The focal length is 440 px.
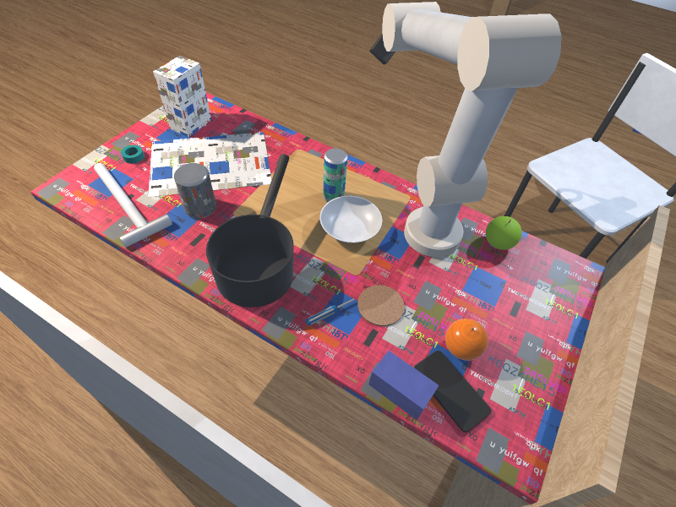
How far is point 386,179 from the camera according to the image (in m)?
1.148

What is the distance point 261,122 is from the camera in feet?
4.161

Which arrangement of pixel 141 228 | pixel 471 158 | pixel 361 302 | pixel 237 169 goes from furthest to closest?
pixel 237 169
pixel 141 228
pixel 361 302
pixel 471 158

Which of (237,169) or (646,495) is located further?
(646,495)

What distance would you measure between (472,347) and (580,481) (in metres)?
0.257

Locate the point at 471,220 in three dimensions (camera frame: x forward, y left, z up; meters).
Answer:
(1.074, -0.322, 0.079)

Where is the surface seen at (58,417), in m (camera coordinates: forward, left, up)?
(1.583, 0.995, -0.585)

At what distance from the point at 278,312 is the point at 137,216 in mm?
399

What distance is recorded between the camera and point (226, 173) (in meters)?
1.130

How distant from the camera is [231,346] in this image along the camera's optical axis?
1.783 meters

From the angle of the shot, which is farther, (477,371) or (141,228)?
(141,228)

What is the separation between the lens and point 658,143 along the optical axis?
68.79 inches

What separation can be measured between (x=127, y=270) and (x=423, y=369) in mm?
1597

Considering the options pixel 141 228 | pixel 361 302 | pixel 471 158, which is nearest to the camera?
pixel 471 158

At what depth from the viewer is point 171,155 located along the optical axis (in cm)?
116.3

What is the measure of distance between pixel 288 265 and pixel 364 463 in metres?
0.994

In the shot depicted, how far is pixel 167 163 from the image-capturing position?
1142 mm

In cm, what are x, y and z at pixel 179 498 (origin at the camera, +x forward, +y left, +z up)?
(144.8, 51.6, -80.0)

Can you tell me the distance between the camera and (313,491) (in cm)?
148.1

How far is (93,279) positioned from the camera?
6.372 feet

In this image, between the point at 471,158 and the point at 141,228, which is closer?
the point at 471,158

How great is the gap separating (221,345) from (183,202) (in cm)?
92.8

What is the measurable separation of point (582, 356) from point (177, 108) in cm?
109.4
